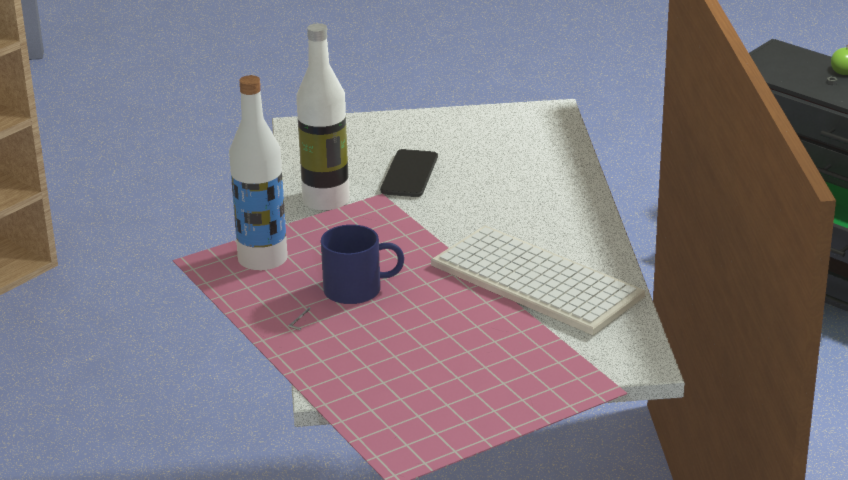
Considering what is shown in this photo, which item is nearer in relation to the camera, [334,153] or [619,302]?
[619,302]

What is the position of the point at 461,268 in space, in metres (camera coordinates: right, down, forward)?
(0.056, 0.043, 2.777)

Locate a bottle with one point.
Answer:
(257, 185)

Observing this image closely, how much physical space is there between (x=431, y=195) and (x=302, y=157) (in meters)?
0.222

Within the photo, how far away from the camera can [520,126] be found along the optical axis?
10.495 feet

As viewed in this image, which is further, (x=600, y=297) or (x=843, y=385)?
(x=843, y=385)

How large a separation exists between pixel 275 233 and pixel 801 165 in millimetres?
791

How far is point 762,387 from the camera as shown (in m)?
2.768

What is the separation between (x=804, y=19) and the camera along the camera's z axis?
5210 millimetres

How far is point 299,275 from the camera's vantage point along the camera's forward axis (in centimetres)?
279.5

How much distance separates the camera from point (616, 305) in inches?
105.64

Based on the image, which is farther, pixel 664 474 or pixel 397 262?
pixel 664 474

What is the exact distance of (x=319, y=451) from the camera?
3559 millimetres

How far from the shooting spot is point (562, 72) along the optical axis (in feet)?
16.239

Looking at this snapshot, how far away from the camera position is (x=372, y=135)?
318.0 centimetres

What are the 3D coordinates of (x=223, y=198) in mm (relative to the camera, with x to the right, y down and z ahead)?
(-475, -98, 4403)

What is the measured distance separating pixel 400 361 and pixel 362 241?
0.792 ft

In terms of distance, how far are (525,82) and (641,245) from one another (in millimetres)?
864
